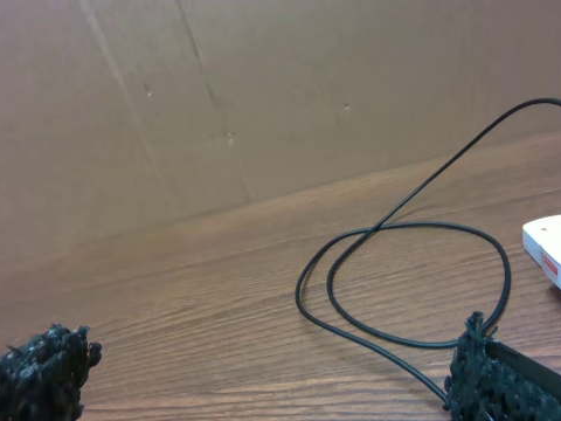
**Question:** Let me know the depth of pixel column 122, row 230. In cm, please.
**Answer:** Around 71.5 centimeters.

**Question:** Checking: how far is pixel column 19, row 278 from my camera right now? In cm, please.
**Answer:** Depth: 68.1 centimeters.

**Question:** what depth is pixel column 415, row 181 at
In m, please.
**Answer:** 0.542 meters, roughly.

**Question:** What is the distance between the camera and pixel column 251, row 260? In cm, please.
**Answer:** Estimated at 49.4 centimeters.

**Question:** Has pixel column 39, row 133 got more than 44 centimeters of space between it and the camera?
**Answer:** yes

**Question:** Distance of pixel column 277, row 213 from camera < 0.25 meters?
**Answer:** no

